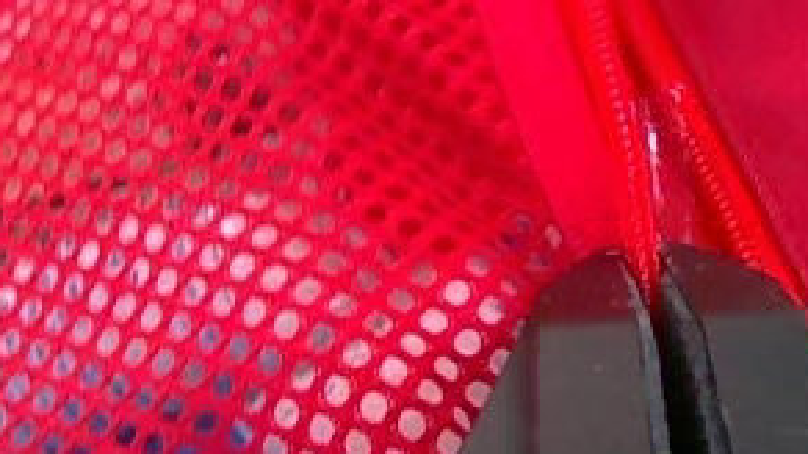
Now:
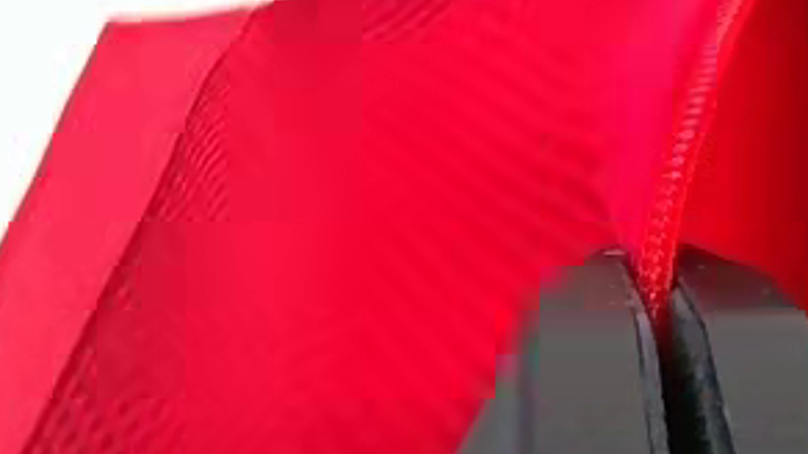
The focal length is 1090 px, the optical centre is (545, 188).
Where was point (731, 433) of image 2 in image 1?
on the gripper
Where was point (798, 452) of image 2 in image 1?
on the gripper
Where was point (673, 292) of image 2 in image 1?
on the gripper
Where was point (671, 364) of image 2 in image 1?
on the gripper
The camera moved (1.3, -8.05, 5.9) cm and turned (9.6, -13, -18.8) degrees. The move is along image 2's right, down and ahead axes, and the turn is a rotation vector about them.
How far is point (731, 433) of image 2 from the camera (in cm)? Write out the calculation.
In image 1: it moves with the camera, so can't triangulate
Estimated depth ~ 6.6 cm
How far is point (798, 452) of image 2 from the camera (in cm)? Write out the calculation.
In image 1: it moves with the camera, so can't triangulate
Estimated depth ~ 6.5 cm
